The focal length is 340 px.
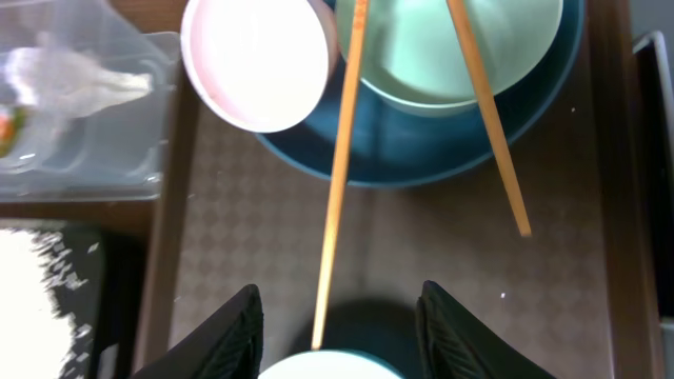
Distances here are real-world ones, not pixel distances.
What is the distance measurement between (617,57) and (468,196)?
4.74 inches

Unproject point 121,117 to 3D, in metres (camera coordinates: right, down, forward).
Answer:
(-0.177, -0.059, 0.282)

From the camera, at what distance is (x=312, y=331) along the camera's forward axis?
0.723 feet

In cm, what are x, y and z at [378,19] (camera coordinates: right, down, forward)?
(3.1, -11.6, 23.3)

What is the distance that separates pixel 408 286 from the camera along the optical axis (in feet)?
0.700

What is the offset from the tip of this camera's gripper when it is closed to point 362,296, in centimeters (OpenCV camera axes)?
(1.9, 3.4, 12.3)

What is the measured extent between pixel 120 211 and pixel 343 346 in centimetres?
20.1

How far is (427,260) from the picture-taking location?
21.4cm

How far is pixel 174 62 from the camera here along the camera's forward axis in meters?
0.282

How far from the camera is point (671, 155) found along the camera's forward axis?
168 millimetres

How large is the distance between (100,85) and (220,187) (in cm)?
12.9

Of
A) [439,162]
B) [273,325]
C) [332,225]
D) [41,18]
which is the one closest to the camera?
[332,225]

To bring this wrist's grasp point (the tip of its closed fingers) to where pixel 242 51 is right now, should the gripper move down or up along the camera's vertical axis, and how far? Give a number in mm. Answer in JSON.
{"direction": "up", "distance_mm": 105}

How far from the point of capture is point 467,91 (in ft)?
0.719

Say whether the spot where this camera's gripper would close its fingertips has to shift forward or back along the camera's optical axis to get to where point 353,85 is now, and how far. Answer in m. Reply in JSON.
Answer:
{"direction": "forward", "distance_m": 0.091}

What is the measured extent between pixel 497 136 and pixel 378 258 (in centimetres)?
10.4

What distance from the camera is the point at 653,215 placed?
0.177 meters

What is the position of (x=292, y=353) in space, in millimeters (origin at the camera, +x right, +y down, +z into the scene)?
(-27, 107, 221)

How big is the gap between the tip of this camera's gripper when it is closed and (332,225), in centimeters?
8.3

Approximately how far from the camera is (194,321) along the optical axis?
0.238m

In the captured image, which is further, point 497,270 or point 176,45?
point 176,45

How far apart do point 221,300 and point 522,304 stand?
0.632 feet

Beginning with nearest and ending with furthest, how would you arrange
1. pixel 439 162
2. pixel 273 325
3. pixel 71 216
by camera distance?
pixel 439 162
pixel 273 325
pixel 71 216

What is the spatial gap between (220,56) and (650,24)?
23.3 cm

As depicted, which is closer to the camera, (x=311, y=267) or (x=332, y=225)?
(x=332, y=225)

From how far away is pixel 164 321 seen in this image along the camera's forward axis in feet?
0.784
